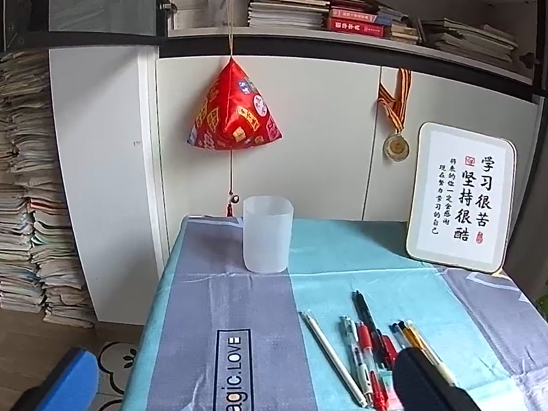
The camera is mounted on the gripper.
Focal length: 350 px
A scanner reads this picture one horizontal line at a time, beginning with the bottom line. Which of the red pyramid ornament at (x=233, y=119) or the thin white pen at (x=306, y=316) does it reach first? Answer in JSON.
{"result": "the thin white pen"}
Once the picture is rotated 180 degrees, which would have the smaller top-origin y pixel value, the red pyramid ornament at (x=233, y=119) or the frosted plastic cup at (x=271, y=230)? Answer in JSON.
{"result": "the frosted plastic cup"}
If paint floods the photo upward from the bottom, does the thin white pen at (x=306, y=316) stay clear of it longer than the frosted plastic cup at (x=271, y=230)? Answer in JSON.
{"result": "no"}
